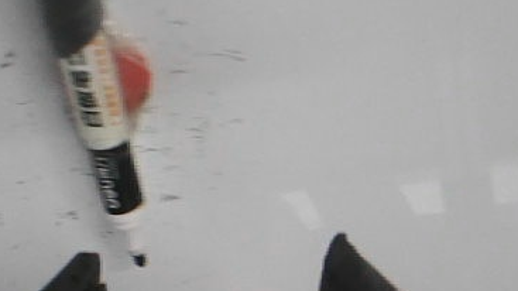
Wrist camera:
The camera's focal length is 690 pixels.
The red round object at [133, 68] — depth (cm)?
The red round object at [133, 68] lies at roughly 22.9 cm from the camera.
